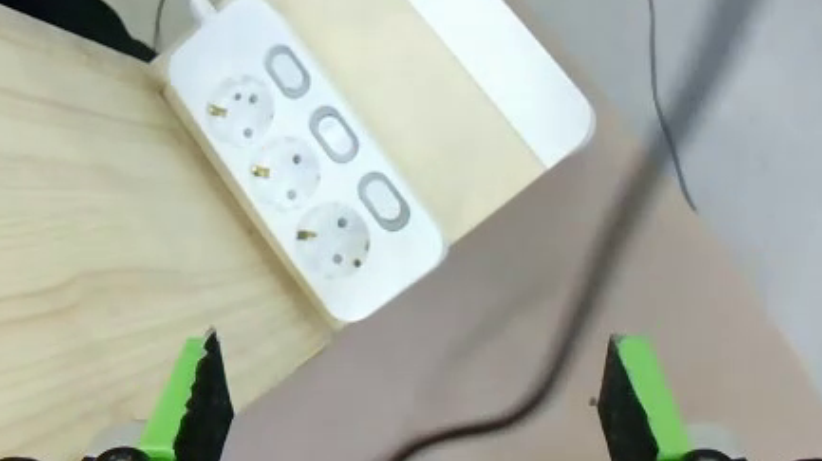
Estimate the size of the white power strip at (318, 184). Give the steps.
Real span ≈ 17.7 cm
Endpoints: (201, 27), (398, 292)
Apparent span = sqrt((398 - 201)^2 + (292 - 27)^2) = 330 px
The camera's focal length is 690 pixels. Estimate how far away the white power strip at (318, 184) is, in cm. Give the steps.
Distance from the camera = focal length * real span / apparent span = 690 * 17.7 / 330 = 37.0 cm
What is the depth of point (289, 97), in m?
0.351
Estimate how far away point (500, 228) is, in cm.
41.6
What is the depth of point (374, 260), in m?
0.335
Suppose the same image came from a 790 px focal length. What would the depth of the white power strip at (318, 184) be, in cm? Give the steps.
Distance from the camera = focal length * real span / apparent span = 790 * 17.7 / 330 = 42.4 cm
